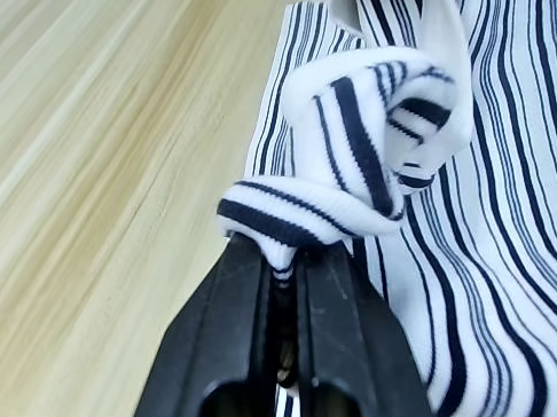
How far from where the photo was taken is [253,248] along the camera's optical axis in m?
0.07

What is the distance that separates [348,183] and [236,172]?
156 millimetres

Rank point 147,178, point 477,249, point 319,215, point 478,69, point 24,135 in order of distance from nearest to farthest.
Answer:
point 319,215, point 477,249, point 478,69, point 147,178, point 24,135

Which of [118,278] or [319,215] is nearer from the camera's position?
[319,215]

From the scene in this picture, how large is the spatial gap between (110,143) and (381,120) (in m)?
0.25

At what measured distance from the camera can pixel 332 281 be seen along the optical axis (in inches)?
2.51

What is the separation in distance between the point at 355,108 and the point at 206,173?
0.17 m

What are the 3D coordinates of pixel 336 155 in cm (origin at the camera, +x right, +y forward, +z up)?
(1.2, 6.9, 1.1)

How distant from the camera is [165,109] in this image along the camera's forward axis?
0.27m

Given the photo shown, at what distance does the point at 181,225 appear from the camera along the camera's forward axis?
0.697 feet

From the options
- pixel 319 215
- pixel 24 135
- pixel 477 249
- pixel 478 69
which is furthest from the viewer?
pixel 24 135

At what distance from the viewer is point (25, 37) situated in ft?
1.38

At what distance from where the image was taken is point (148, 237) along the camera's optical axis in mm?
216

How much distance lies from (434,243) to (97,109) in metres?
0.28

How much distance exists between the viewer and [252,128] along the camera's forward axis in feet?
0.77

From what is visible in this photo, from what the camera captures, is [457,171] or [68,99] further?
[68,99]

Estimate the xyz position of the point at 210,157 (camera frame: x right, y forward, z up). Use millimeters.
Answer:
(-45, 233, 34)

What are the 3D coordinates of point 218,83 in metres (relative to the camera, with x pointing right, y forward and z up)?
(-0.046, 0.270, 0.097)

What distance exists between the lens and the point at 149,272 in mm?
203

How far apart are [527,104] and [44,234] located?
0.30 metres

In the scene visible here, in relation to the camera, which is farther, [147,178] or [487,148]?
[147,178]

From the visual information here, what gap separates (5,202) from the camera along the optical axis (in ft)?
0.90

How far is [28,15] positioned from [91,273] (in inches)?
16.50
